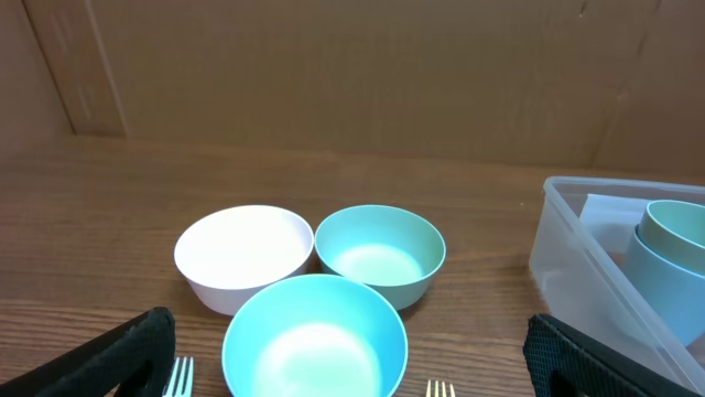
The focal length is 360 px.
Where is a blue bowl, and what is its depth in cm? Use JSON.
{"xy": [314, 343], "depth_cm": 27.8}
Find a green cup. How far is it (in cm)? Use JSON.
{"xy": [380, 246], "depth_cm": 38.6}
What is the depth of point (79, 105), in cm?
61.5
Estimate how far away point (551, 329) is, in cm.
8.5
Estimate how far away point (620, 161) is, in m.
0.598
